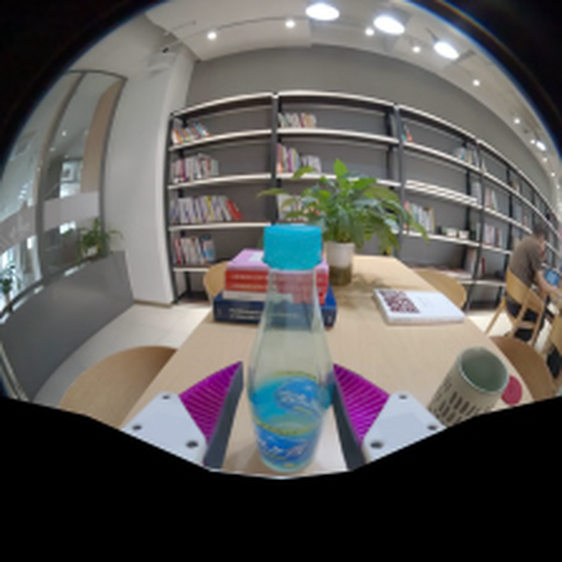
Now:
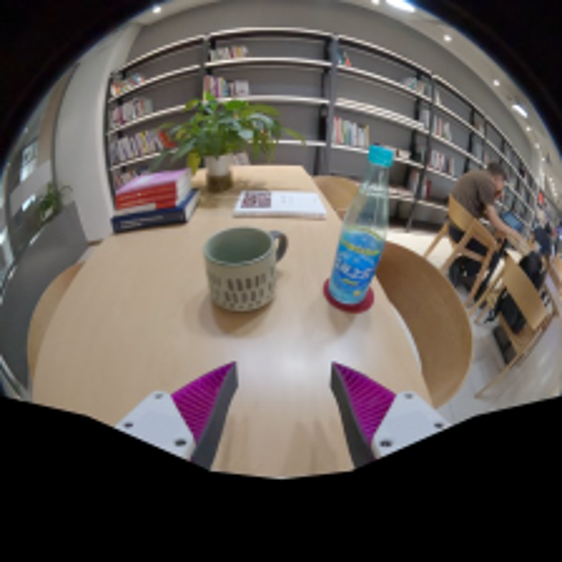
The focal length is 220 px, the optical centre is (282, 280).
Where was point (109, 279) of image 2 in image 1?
[246, 406]
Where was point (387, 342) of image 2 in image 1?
out of view
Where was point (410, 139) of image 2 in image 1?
[465, 216]
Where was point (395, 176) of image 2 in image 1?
[454, 259]
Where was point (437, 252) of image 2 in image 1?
[496, 330]
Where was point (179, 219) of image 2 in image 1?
[326, 321]
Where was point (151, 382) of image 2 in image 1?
out of view
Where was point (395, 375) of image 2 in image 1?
out of view
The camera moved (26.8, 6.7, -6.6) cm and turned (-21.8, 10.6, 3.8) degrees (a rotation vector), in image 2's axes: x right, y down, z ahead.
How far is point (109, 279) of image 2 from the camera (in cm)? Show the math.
Same point in image 1: (246, 406)
Lens distortion: too large to triangulate
Depth by eye ≈ 34.6 cm
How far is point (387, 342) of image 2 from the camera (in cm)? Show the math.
Same point in image 1: out of view, so can't triangulate
Depth by eye ≈ 27.7 cm
